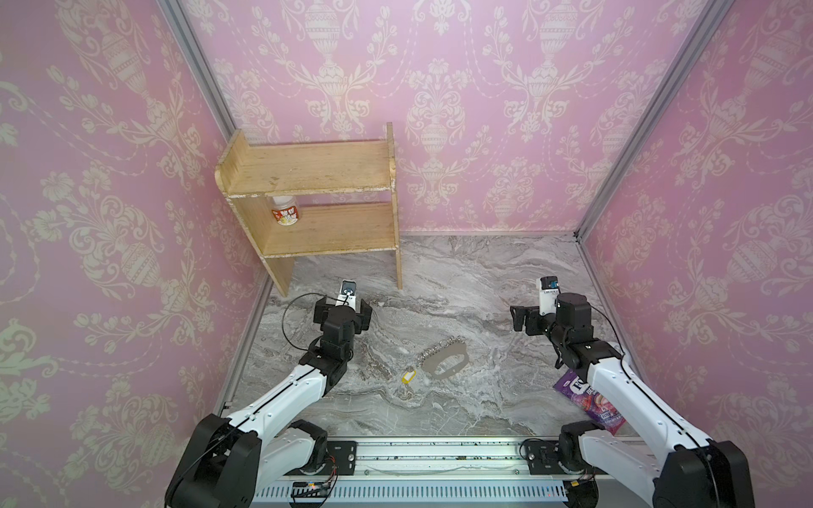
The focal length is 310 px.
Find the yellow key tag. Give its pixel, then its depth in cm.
(407, 377), 87.3 cm
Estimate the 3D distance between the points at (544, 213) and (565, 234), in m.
0.14
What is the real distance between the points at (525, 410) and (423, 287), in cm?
47.3
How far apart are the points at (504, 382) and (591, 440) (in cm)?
26.9
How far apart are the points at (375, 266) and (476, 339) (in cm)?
43.7
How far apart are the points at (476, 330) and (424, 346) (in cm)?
17.2
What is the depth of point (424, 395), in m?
0.84
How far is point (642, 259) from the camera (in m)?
0.95
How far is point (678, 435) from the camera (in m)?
0.43
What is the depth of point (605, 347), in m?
0.60
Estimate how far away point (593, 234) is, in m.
1.21
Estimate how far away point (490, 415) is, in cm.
81.1
